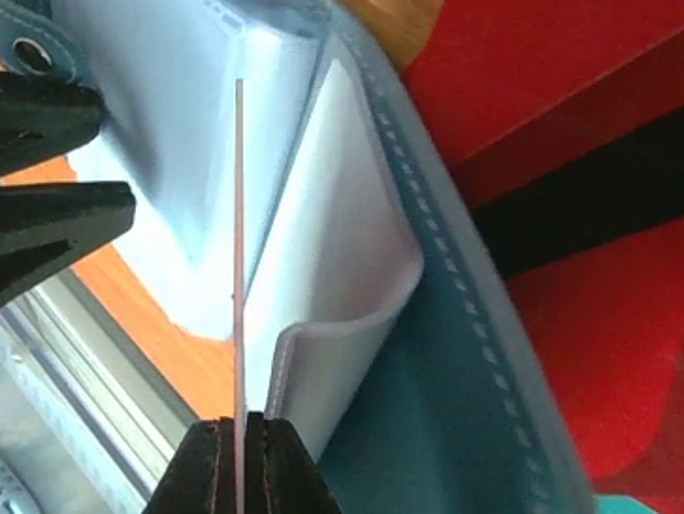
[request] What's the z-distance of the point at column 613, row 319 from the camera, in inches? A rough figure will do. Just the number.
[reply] 4
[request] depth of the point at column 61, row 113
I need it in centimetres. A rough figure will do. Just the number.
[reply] 16
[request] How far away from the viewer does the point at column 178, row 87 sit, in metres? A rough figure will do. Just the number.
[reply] 0.13
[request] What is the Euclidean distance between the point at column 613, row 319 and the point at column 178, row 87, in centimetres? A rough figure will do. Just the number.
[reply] 8
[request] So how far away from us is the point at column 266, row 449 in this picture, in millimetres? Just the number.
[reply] 85
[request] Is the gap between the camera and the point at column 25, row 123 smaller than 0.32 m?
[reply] Yes.
